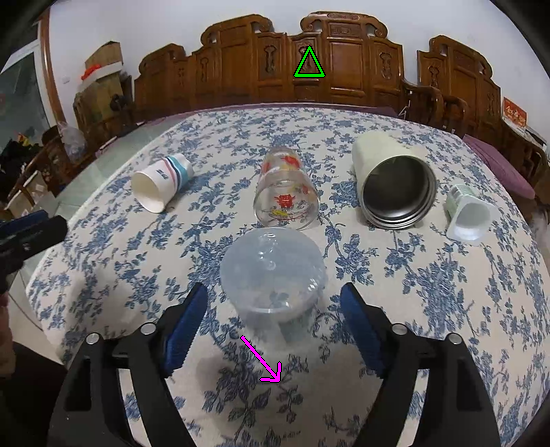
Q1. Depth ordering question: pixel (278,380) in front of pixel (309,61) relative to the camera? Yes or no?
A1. yes

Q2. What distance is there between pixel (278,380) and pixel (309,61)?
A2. The distance is about 139.7 cm.

